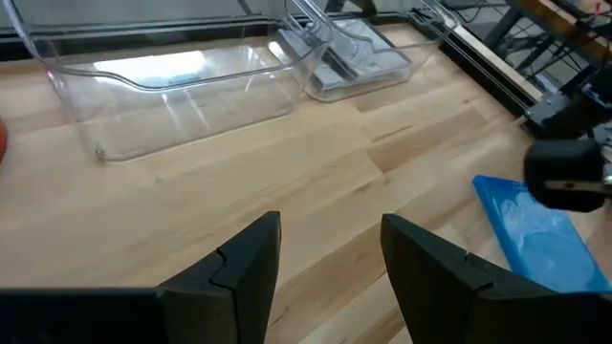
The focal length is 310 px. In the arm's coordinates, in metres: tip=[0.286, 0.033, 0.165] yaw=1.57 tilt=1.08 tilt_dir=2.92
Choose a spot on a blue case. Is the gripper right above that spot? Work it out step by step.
Blue case: pixel (549, 257)
Going straight down, the gripper lands at: (238, 332)
Gap right in the picture ≈ 0.360 m
Gap up in the picture ≈ 0.104 m
Picture right, in the arm's axes = (cos(yaw), sin(yaw)) = (cos(1.57), sin(1.57)) = (0.001, 1.000)
Picture up, in the arm's axes = (-sin(yaw), cos(yaw)) = (-1.000, 0.001)
Move = gap right × picture right + gap up × picture up = 0.360 × (0.001, 1.000) + 0.104 × (-1.000, 0.001) = (-0.104, 0.360) m
Target = tip + move = (0.286, 0.033) + (-0.104, 0.360) = (0.182, 0.393) m
Distance to move = √((-0.104)² + 0.360²) = 0.375 m
Lined up (within 0.02 m)? 0.375 ≥ 0.02, so no
